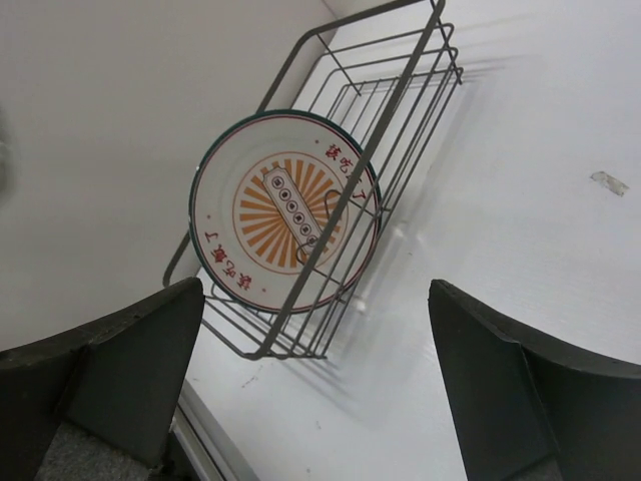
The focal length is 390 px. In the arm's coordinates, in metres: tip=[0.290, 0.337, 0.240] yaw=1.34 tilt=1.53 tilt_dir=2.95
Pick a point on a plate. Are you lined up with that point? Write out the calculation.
Plate: pixel (270, 179)
Where the gripper would land if lowered straight down: (519, 405)
Error right in the image ≈ -0.131 m
Error up in the image ≈ 0.200 m
Image right, in the arm's axes = (cos(yaw), sin(yaw)) = (cos(1.34), sin(1.34)) = (0.229, 0.973)
Image up, in the arm's axes = (-sin(yaw), cos(yaw)) = (-0.973, 0.229)
Move = error right * image right + error up * image up = -0.131 * (0.229, 0.973) + 0.200 * (-0.973, 0.229) = (-0.225, -0.082) m
New position = tip + move = (0.290, 0.337) + (-0.225, -0.082) = (0.065, 0.255) m
Distance to move = sqrt((-0.225)^2 + (-0.082)^2) = 0.239 m
Lined up (within 0.02 m)? 0.239 >= 0.02, so no
